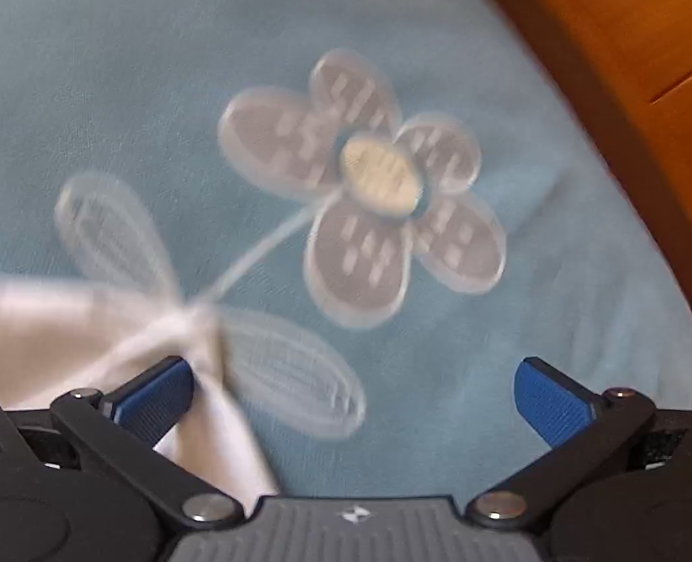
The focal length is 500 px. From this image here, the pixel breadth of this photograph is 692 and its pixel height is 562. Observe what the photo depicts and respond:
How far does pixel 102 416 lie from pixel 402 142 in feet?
0.717

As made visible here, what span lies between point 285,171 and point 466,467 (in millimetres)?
150

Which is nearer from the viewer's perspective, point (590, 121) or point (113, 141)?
point (113, 141)

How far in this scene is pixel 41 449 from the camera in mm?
83

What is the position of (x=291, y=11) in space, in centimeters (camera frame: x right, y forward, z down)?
(-3.2, 25.2, -15.2)

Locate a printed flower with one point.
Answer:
[381, 180]

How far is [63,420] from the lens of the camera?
8.0 centimetres

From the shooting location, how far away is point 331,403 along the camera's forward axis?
0.585 ft

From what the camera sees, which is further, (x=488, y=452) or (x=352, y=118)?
(x=352, y=118)

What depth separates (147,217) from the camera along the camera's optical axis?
16.3 cm

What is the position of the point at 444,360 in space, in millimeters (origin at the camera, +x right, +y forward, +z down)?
(43, 218, 36)

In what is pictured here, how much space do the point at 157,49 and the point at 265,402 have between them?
154 millimetres

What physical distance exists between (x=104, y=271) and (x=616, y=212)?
0.417 metres

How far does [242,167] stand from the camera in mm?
195

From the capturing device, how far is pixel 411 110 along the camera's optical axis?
0.279m

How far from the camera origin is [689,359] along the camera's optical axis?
0.398m

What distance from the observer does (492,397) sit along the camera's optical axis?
0.225 metres

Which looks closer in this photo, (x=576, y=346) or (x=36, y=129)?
(x=36, y=129)
